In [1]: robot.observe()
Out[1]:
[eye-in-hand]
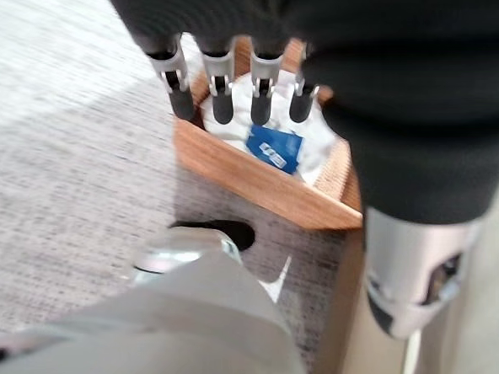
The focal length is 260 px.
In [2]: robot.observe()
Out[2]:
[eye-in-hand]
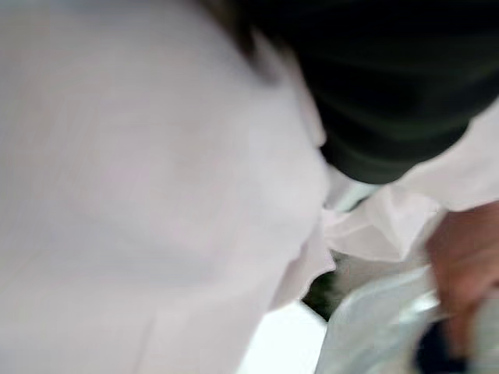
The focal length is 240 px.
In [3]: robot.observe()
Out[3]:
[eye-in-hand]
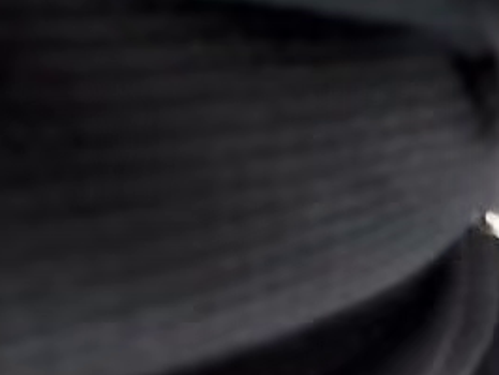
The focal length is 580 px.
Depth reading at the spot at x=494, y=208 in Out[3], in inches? Maybe 3.6 in.
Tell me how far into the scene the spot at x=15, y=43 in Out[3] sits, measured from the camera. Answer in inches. Looks like 2.1 in.
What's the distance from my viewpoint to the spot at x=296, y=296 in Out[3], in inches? Roughly 2.5 in from the viewpoint.
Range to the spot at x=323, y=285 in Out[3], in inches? I'd estimate 2.6 in.
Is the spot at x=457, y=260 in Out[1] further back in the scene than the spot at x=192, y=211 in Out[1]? No.
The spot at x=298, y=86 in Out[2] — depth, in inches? The depth is 2.7 in.
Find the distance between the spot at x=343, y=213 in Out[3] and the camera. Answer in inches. Looks like 2.7 in.
